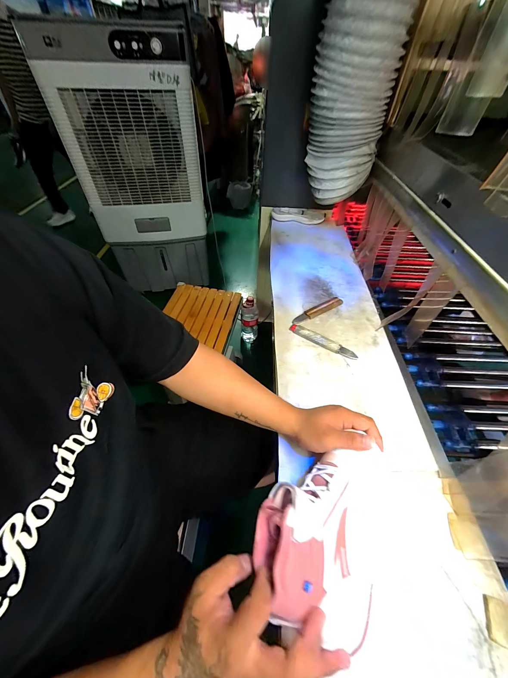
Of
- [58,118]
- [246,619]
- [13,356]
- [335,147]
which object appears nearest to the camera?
[13,356]

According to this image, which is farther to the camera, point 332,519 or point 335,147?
point 335,147

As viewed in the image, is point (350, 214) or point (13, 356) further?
point (350, 214)

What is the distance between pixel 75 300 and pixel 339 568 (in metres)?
0.385

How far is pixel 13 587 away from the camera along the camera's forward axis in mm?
201

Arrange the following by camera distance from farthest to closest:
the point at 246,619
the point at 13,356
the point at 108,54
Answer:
1. the point at 108,54
2. the point at 246,619
3. the point at 13,356

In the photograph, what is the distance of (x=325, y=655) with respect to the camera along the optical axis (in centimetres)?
25.2

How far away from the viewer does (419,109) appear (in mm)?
661

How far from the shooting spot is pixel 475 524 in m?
0.375

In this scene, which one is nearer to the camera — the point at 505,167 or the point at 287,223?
the point at 505,167

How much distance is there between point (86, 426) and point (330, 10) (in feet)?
3.153

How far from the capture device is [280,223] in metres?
1.030

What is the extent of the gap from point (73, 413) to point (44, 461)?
4.3 cm

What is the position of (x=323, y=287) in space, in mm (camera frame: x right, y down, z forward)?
(205, -151, 752)

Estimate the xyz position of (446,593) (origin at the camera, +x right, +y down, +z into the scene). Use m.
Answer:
(0.246, 0.326, 0.325)

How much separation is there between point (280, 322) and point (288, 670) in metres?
0.540

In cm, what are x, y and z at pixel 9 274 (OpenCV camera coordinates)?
(-19.2, -5.0, 19.9)

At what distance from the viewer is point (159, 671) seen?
0.252 meters

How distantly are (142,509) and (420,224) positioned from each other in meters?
0.799

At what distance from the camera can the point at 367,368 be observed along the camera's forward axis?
55.9cm

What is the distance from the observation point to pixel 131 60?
0.888m

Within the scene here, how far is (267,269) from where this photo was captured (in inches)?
48.36

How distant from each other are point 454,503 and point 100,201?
1.685 metres
